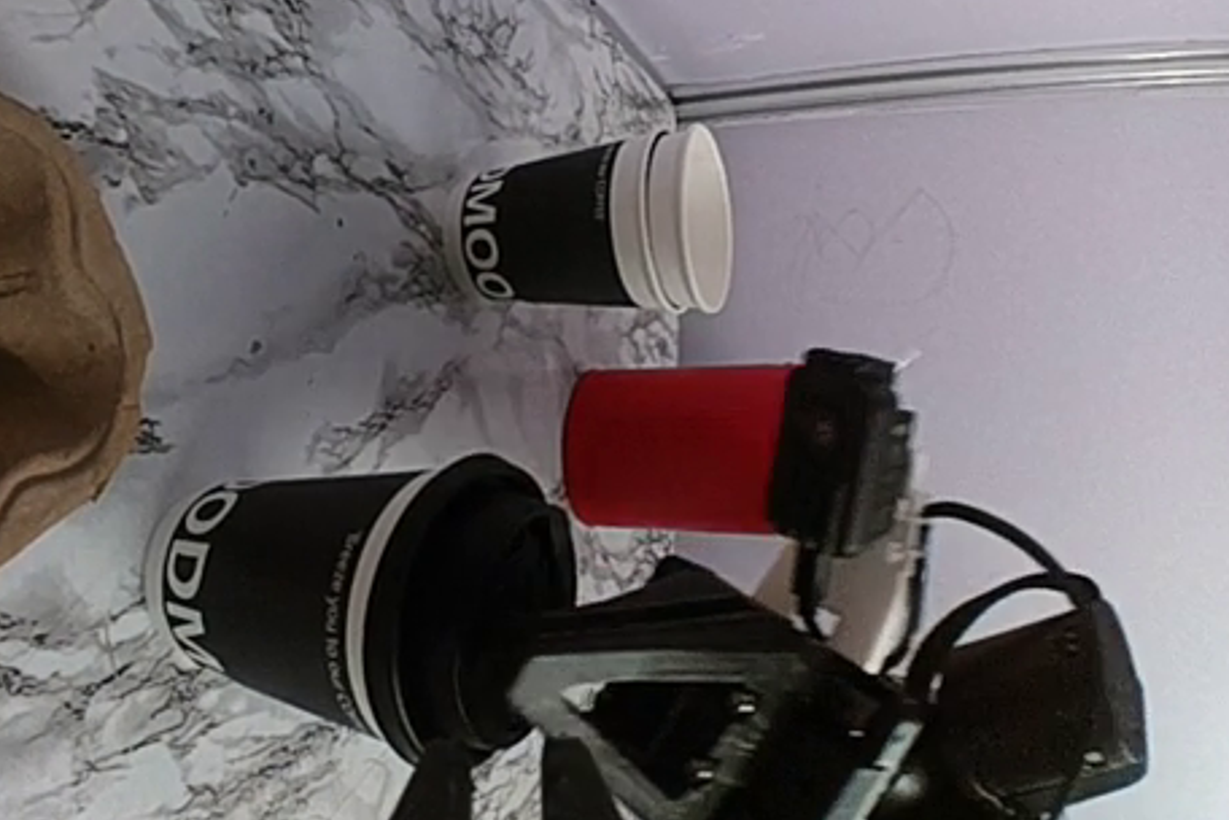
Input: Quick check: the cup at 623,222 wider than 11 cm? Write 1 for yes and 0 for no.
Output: 0
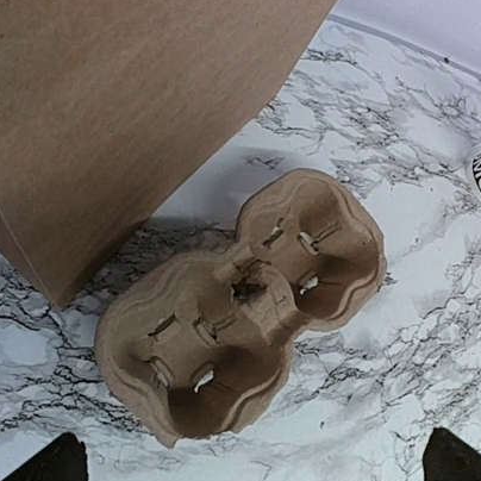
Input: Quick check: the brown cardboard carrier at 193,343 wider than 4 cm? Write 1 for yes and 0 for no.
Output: 1
